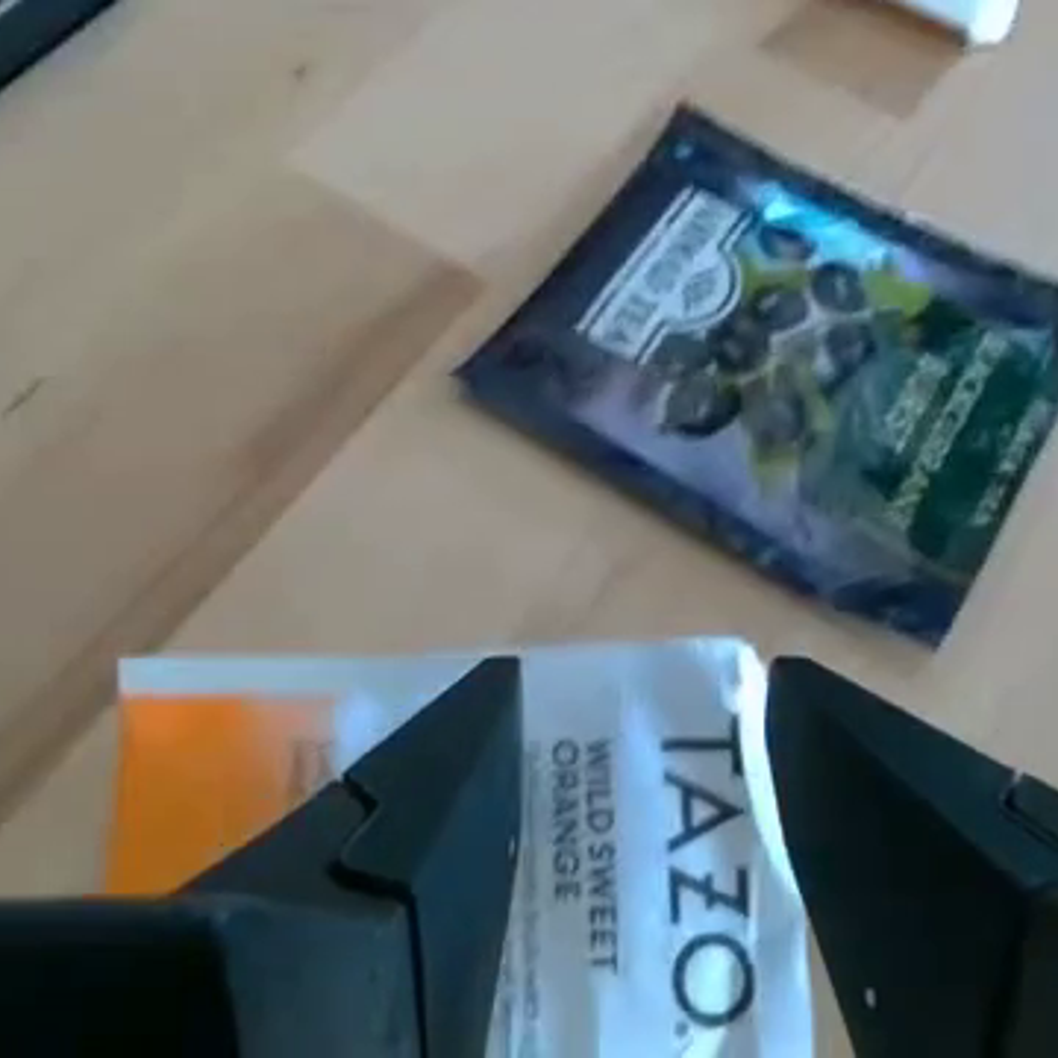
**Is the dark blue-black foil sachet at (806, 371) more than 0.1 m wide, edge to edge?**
nope

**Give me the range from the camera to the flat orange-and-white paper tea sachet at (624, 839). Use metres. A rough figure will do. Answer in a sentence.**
In this image, the depth of the flat orange-and-white paper tea sachet at (624, 839) is roughly 0.11 m.

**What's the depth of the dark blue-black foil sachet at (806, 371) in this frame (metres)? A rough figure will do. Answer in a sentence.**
In this image, the depth of the dark blue-black foil sachet at (806, 371) is roughly 0.14 m.

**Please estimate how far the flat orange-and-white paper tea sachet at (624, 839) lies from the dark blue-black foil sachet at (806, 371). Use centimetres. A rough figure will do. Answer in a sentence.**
Measured in 3D, the distance from the flat orange-and-white paper tea sachet at (624, 839) to the dark blue-black foil sachet at (806, 371) is 7 cm.

